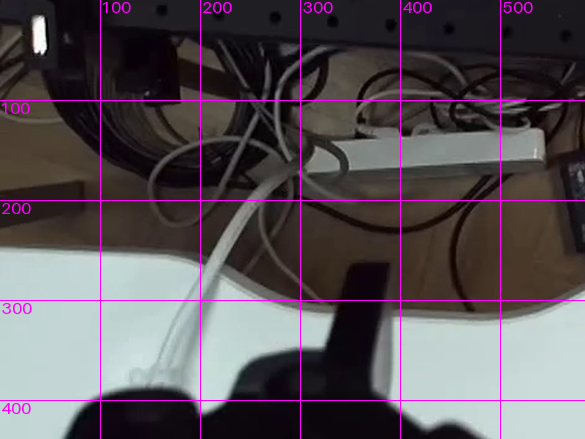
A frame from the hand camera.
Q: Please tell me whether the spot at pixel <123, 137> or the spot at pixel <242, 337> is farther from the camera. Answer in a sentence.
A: Checking the spot at pixel <123, 137> against the spot at pixel <242, 337>, the farther from the camera turns out to be the spot at pixel <123, 137>.
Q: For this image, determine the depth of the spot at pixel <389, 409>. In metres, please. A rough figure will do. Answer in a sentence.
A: The camera is separated from the spot at pixel <389, 409> by 0.1 m.
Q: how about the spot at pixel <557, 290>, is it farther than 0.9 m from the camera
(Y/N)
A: Y
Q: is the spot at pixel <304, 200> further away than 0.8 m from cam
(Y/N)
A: Y
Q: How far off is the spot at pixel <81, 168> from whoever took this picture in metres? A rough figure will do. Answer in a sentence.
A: The camera sees the spot at pixel <81, 168> at a depth of 1.5 m.
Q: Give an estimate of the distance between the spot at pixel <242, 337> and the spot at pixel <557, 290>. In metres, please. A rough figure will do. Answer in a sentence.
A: The segment joining the spot at pixel <242, 337> and the spot at pixel <557, 290> has a length of 0.9 m.
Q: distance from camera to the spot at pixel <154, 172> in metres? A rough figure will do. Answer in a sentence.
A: Relative to the camera, the spot at pixel <154, 172> sits at a depth of 1.4 m.
